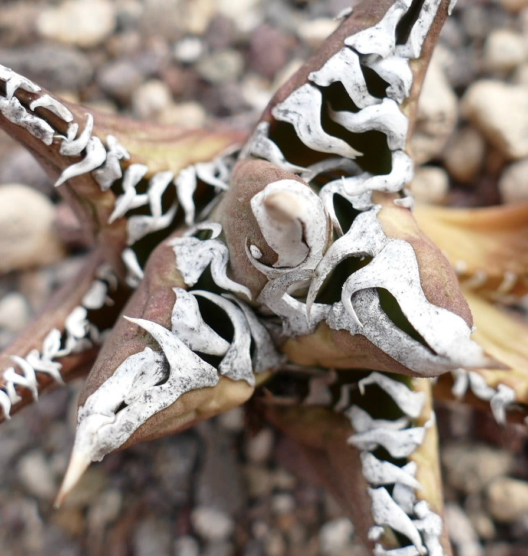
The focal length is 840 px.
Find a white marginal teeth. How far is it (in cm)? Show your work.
Location: (239, 342)
Edges: (221, 296), (249, 385)
Size in the image = √((249 - 221)² + (385 - 296)²) = 93 px
Real size ≈ 1.0 cm
Distance = focal length · real size / size in the image = 840 · 1.0 / 93 = 9.0 cm
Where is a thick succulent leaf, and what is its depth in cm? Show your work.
Location: (381, 320)
Edges: (351, 225), (431, 375)
Size in the image = √((431 - 351)² + (375 - 225)²) = 170 px
Real size ≈ 1.7 cm
Distance = focal length · real size / size in the image = 840 · 1.7 / 170 = 8.4 cm
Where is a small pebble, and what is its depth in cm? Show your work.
Location: (434, 113)
Edges: (427, 160), (441, 52)
Size in the image = √((441 - 427)² + (160 - 52)²) = 109 px
Real size ≈ 1.9 cm
Distance = focal length · real size / size in the image = 840 · 1.9 / 109 = 14.6 cm
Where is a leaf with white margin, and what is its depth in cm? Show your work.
Location: (415, 303)
Edges: (370, 262), (485, 366)
Size in the image = √((485 - 370)² + (366 - 262)²) = 155 px
Real size ≈ 1.5 cm
Distance = focal length · real size / size in the image = 840 · 1.5 / 155 = 8.1 cm
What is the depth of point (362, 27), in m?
0.095
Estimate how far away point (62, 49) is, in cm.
15.4
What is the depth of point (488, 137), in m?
0.150
